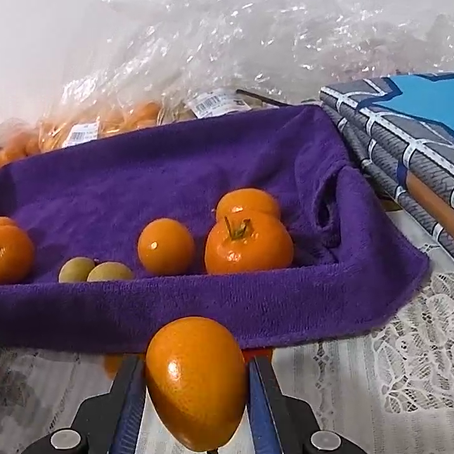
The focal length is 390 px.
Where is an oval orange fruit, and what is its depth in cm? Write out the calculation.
Location: (165, 245)
Edges: (137, 246), (194, 246)
Apparent span = 194 - 137 = 57 px
Actual span: about 3.2 cm
Depth = focal length * actual span / apparent span = 390 * 3.2 / 57 = 21.9 cm
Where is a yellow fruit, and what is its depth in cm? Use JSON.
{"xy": [196, 380], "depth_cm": 10.5}
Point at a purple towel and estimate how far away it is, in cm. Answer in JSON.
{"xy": [84, 200], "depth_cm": 33.2}
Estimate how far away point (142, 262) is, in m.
0.217
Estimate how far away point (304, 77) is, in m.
0.345
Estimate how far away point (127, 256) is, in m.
0.248
